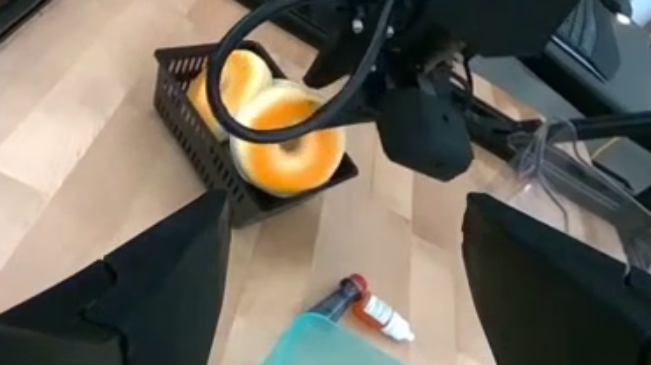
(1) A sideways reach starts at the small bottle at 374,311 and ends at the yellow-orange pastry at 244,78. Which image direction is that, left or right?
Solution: Left.
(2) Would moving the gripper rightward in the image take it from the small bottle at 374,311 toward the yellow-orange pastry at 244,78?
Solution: No.
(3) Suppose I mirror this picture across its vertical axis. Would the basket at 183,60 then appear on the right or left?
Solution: Right.
